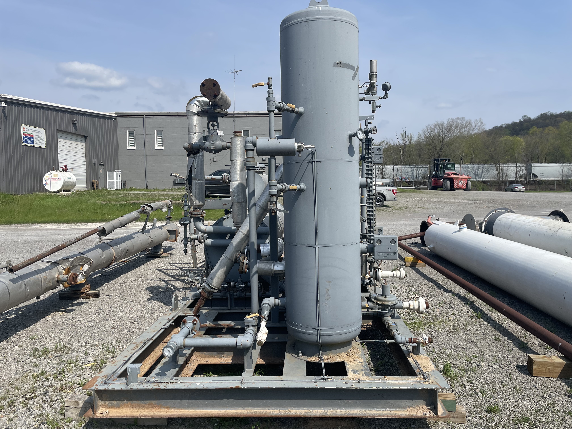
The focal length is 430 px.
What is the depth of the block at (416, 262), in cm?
830.0
